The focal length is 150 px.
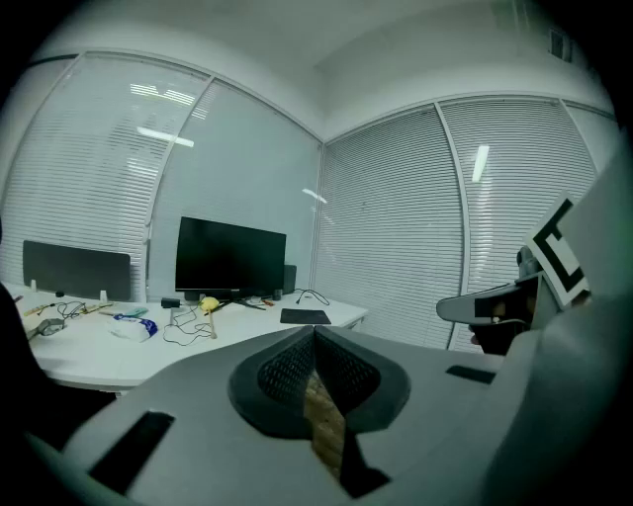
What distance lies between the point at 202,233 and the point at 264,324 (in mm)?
481

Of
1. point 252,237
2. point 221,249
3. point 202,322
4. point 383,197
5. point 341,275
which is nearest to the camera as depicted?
point 202,322

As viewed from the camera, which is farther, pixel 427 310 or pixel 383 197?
pixel 383 197

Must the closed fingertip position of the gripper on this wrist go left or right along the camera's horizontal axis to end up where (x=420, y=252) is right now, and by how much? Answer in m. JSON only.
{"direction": "right", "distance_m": 0.608}

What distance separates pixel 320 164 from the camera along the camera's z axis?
1323mm

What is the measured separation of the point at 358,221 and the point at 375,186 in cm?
28.7

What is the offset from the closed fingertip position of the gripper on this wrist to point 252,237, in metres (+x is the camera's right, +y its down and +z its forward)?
(-0.335, -0.141, 0.635)

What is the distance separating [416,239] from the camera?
2.574 ft

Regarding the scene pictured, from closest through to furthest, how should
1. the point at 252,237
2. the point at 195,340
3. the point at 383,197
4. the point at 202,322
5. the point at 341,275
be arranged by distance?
the point at 195,340
the point at 202,322
the point at 252,237
the point at 383,197
the point at 341,275

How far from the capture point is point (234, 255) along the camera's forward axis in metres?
0.681

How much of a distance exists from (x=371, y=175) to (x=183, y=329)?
136.1cm

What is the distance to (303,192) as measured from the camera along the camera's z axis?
1193mm

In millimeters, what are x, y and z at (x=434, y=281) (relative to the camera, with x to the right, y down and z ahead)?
(671, 151, 703)

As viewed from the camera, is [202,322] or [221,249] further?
[221,249]

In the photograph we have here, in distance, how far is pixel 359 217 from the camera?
105.2cm

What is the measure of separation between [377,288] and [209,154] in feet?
4.294

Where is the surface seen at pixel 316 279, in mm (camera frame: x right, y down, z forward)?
(15, 220, 1307)

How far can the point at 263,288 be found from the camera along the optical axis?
2.620ft

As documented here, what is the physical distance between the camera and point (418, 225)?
2.551ft

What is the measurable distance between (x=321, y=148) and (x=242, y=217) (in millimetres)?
1097

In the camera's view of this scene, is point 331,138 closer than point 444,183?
No

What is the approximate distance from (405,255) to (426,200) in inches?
14.33

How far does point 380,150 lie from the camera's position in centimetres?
93.8

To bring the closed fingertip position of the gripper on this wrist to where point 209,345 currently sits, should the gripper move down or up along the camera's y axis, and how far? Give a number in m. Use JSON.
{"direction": "down", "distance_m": 0.224}

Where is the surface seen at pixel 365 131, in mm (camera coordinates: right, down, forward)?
(424, -1037, 1017)

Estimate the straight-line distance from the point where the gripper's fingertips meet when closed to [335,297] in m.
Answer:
1.095

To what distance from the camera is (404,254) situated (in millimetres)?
834
